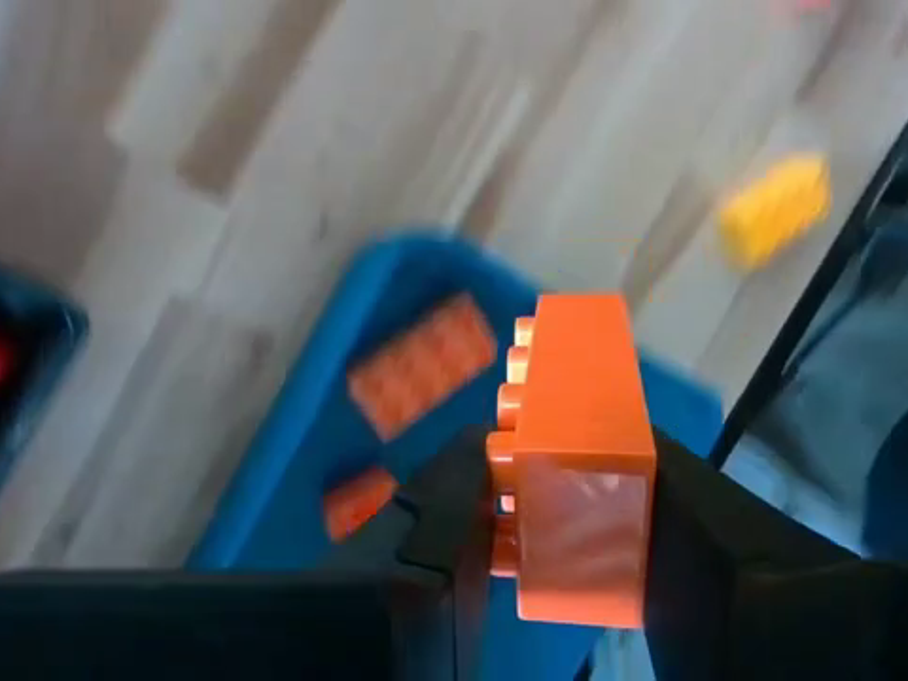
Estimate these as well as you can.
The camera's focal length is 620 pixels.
What would a ruler say the small orange studded plastic brick at (407, 379) is, lengthwise in mm? Digits only.

66

Give the depth of the small orange studded plastic brick at (407, 379) relative to the camera. Give it in mm. Digits only.

267

